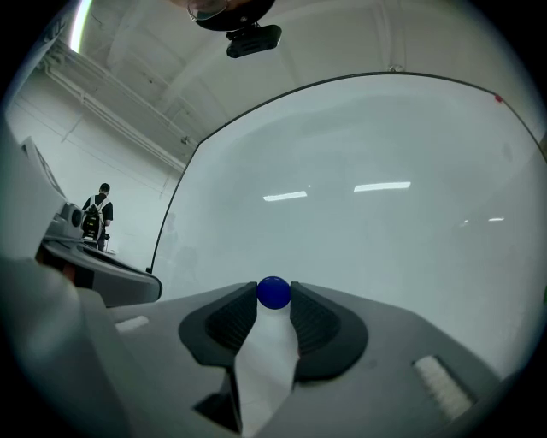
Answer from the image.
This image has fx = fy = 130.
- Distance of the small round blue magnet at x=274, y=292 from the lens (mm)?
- The camera is 100 mm from the small round blue magnet at x=274, y=292.
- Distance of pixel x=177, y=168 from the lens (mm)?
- The camera is 2331 mm from pixel x=177, y=168.
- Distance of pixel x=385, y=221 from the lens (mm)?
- The camera is 97 mm from pixel x=385, y=221.
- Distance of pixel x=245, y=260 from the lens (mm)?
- The camera is 157 mm from pixel x=245, y=260.
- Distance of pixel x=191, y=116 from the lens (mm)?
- The camera is 2105 mm from pixel x=191, y=116.
